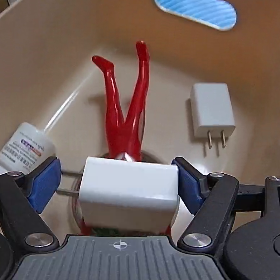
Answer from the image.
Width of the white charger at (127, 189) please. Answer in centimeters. 4.3
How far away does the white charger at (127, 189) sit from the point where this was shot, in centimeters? 11.0
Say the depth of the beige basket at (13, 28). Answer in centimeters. 18.5
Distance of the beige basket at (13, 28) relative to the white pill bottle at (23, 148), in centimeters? 9.6
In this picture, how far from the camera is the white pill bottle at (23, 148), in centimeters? 20.7
